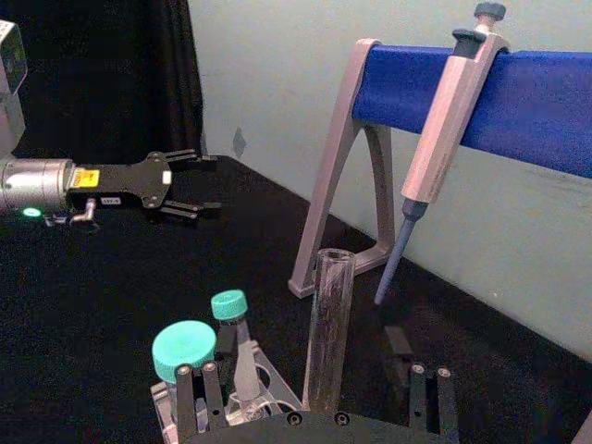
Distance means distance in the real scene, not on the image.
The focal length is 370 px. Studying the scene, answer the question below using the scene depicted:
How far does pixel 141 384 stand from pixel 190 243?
0.794 ft

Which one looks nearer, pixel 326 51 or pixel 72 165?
pixel 72 165

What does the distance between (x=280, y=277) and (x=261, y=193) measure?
0.900 ft

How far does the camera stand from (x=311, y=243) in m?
0.401

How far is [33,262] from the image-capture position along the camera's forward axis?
483 mm

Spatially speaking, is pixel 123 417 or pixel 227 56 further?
pixel 227 56

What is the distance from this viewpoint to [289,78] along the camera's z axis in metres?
0.632

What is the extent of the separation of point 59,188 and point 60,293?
14.7 centimetres

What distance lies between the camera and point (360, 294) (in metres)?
0.431

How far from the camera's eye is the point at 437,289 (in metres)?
0.439

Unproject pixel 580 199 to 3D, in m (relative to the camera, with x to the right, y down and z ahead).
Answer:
(0.257, -0.020, 0.323)

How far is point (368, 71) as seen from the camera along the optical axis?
339 millimetres

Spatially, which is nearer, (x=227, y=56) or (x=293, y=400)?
(x=293, y=400)

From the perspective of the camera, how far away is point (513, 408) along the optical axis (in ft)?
0.981

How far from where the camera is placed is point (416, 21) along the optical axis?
408mm

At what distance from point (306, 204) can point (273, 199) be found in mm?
64

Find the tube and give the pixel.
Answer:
(328, 334)

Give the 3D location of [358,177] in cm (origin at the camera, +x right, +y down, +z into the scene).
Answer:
(9.8, -6.8, 55.3)
